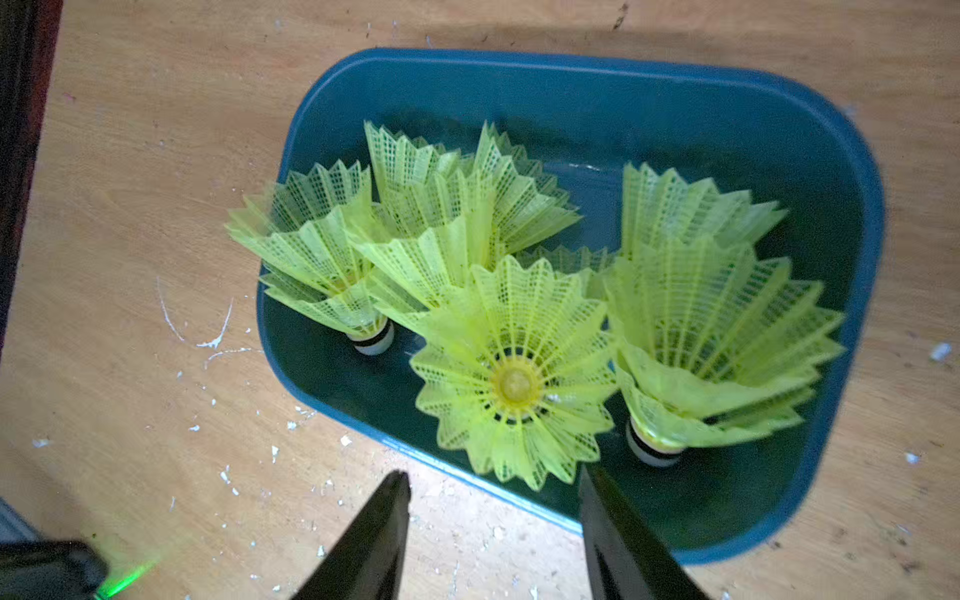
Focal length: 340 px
From the jaws, how far left or right is the shuttlecock at column 721, row 330?
A) right 86mm B) left 86mm
A) right 86mm
How far ahead of the fingertips is the shuttlecock at column 721, row 330, measured along the gripper's pointing direction?
A) 26mm B) 42mm
B) 42mm
